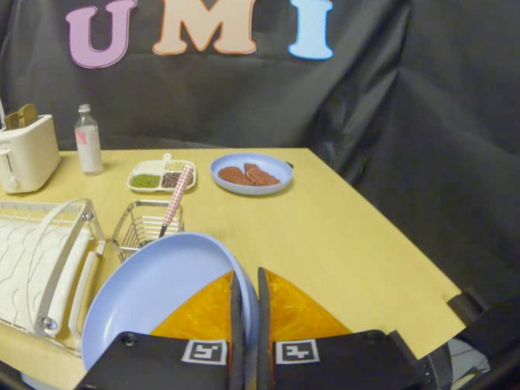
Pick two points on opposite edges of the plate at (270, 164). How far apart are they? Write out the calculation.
Physical span ≈ 20.1 cm
Opposite edges: (211, 174), (292, 174)
Span in pixels = 292 − 211 = 81 px
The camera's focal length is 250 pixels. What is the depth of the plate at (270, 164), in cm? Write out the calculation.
Distance from the camera = focal length × physical span / span in pixels = 250 × 20.1 / 81 = 62.0 cm
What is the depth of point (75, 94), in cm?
75.9
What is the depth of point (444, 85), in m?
0.647
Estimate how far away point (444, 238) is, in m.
0.646
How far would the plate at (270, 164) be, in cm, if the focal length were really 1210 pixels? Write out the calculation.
Distance from the camera = focal length × physical span / span in pixels = 1210 × 20.1 / 81 = 300.3 cm
